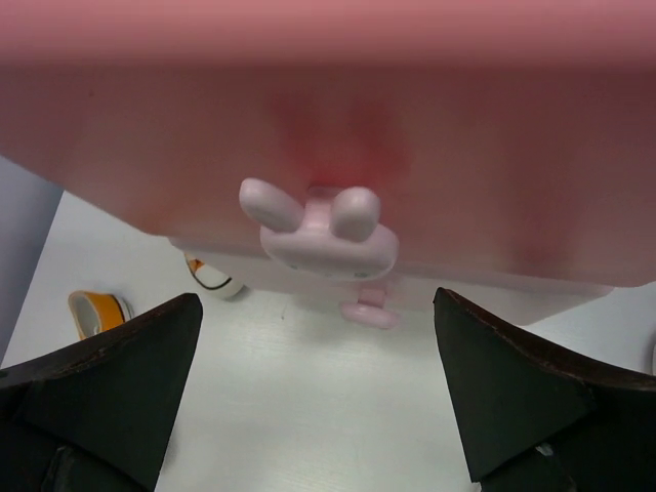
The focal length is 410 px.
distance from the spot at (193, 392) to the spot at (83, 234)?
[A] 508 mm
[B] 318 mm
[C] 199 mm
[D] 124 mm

B

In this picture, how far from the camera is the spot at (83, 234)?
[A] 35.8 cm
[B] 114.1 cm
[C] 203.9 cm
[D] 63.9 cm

D

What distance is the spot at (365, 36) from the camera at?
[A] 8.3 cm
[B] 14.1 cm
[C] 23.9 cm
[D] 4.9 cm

A

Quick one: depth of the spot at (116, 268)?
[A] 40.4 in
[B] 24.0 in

B

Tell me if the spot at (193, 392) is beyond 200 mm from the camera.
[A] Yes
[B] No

A

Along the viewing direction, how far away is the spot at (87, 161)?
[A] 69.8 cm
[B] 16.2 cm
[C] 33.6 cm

B

